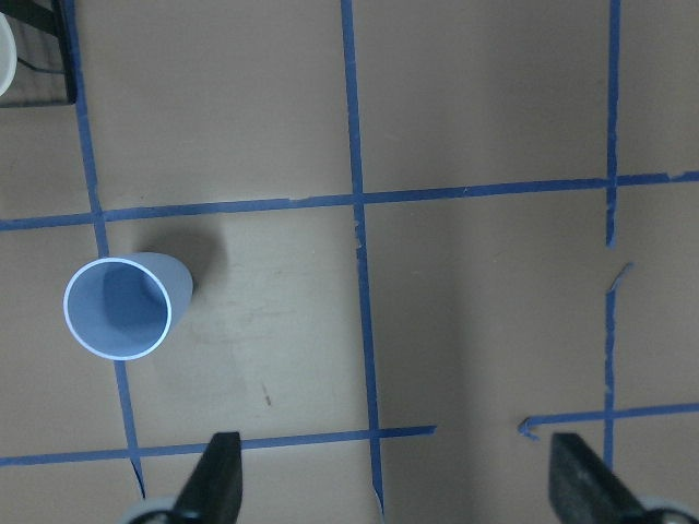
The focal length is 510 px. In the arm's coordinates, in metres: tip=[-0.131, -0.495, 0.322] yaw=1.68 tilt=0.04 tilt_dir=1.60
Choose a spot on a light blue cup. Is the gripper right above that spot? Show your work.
Light blue cup: at (125, 300)
Where the gripper would land: (353, 284)
Gap right in the picture ≈ -0.208 m
Gap up in the picture ≈ -0.005 m
Picture right, in the arm's axes = (cos(yaw), sin(yaw)) = (cos(1.68), sin(1.68)) = (-0.109, 0.994)
Picture up, in the arm's axes = (-sin(yaw), cos(yaw)) = (-0.994, -0.109)
Move = gap right · picture right + gap up · picture up = -0.208 · (-0.109, 0.994) + (-0.005) · (-0.994, -0.109) = (0.028, -0.206) m
New position = tip + move = (-0.131, -0.495) + (0.028, -0.206) = (-0.103, -0.701) m
Distance to move = √(0.028² + (-0.206)²) = 0.208 m
Lined up (within 0.02 m)? 0.208 ≥ 0.02, so no
